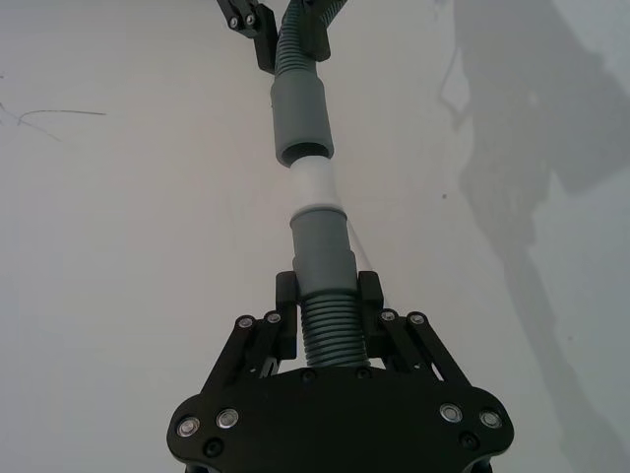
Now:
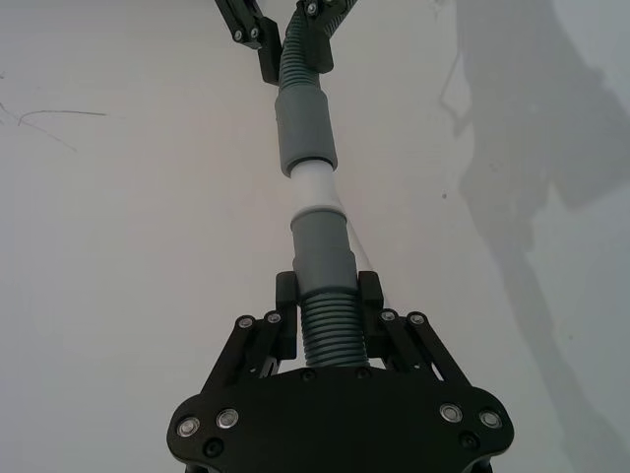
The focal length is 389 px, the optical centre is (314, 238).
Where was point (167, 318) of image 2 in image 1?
[165, 318]
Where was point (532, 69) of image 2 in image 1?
[531, 62]
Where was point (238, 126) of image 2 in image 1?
[236, 125]
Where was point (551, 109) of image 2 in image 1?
[551, 102]
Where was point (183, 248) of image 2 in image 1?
[181, 247]
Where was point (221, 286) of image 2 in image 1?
[219, 285]
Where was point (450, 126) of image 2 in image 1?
[449, 122]
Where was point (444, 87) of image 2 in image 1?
[443, 82]
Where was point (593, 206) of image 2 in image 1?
[594, 200]
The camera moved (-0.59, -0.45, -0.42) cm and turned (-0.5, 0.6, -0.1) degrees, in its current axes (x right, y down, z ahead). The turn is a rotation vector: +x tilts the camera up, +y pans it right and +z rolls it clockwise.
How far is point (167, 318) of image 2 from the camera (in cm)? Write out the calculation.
In image 1: (165, 318)
Lens distortion: small
With the camera's turn undone = (165, 318) rotated by (0.5, -0.6, 0.1) degrees = (160, 315)
Parallax in x = 160 - 167 = -7 px, too small to triangulate
Estimated depth ≈ 39.9 cm
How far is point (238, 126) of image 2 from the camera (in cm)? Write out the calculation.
In image 1: (236, 125)
Lens distortion: small
With the camera's turn undone = (236, 125) rotated by (0.5, -0.6, 0.1) degrees = (232, 121)
Parallax in x = 232 - 238 = -6 px, too small to triangulate
Estimated depth ≈ 41.4 cm
